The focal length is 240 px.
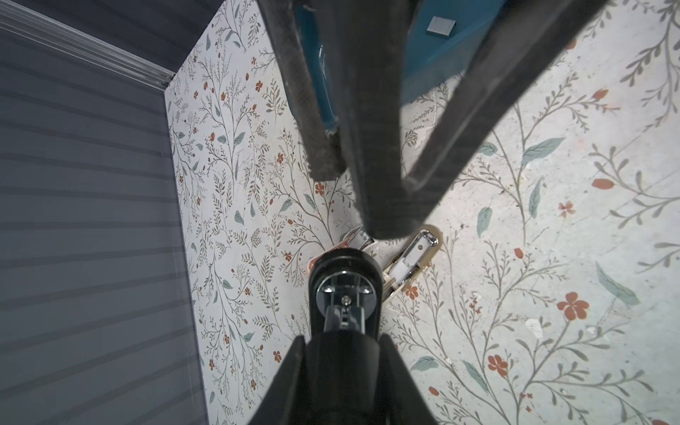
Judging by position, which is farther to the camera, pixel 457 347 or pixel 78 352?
pixel 78 352

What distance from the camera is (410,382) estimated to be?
68 millimetres

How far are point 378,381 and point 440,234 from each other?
180mm

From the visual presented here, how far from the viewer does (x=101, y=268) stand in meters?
0.444

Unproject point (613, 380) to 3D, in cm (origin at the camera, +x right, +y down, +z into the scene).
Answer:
(19.4, 11.1, 16.9)

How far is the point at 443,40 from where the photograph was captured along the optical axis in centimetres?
23.1

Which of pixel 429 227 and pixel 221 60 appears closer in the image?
pixel 429 227

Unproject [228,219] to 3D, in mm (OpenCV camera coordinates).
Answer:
(-204, 12, 436)

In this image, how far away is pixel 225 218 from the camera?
1.447 ft

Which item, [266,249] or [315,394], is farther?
[266,249]

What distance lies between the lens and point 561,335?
18.4 centimetres

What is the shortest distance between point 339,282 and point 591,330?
203 mm

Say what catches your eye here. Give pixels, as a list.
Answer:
- blue tray (434,55)

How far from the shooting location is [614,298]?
6.66 inches

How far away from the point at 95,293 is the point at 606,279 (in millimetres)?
687

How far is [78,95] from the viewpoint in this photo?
0.496 meters

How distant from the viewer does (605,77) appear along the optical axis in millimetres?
173

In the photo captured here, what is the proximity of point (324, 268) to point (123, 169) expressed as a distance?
62.7 centimetres
